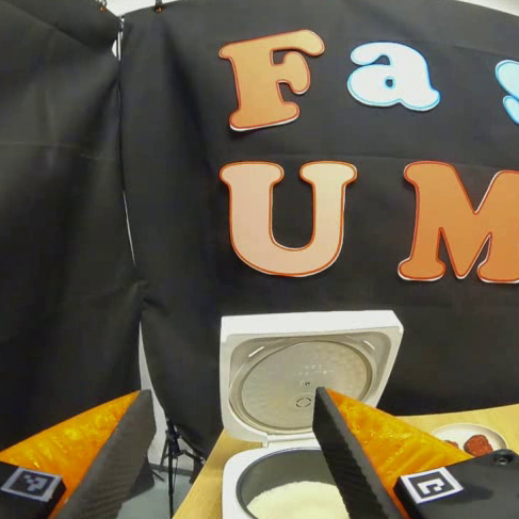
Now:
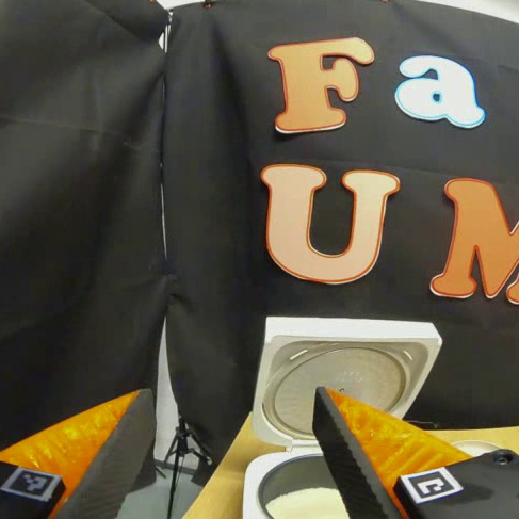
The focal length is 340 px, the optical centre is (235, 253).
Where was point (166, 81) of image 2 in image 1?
[121, 89]
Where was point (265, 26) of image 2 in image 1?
[216, 25]
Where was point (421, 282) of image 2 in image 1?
[388, 268]
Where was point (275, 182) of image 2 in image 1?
[234, 180]
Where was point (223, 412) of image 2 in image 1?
[208, 412]
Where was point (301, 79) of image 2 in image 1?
[252, 75]
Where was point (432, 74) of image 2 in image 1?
[384, 60]
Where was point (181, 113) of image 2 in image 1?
[136, 119]
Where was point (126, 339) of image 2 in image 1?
[103, 347]
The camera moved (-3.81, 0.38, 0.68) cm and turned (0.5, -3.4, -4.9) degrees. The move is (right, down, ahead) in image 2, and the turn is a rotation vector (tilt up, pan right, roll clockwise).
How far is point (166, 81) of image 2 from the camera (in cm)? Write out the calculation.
Match in image 1: (121, 89)
Lens distortion: too large to triangulate
Estimated depth: about 87.8 cm
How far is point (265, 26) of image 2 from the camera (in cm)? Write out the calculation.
Match in image 1: (216, 25)
Lens distortion: too large to triangulate
Estimated depth: about 77.2 cm
